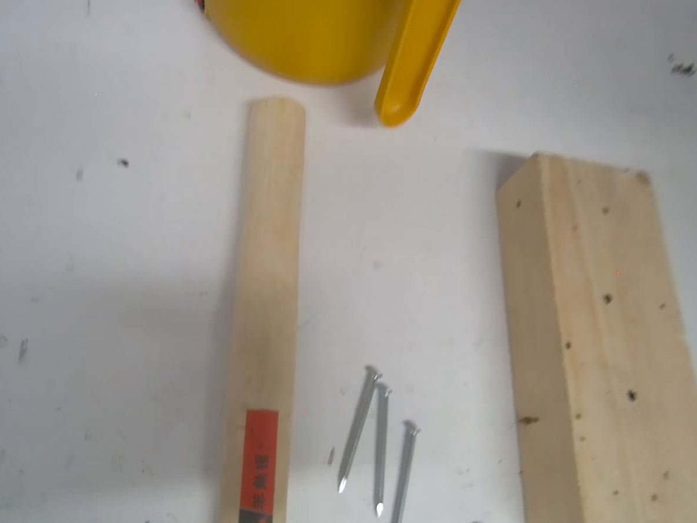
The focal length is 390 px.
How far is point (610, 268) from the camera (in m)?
0.215
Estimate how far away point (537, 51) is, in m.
0.318
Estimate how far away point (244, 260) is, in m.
0.209
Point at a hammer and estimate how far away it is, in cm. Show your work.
Pixel: (266, 317)
Edge pixels: (227, 387), (294, 390)
Size in pixels = √((294 - 227)² + (390 - 387)²) = 67 px
Actual size ≈ 3.2 cm
Distance = focal length · actual size / size in pixels = 390 · 3.2 / 67 = 18.6 cm
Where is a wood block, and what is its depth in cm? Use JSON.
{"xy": [599, 354], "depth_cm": 20.0}
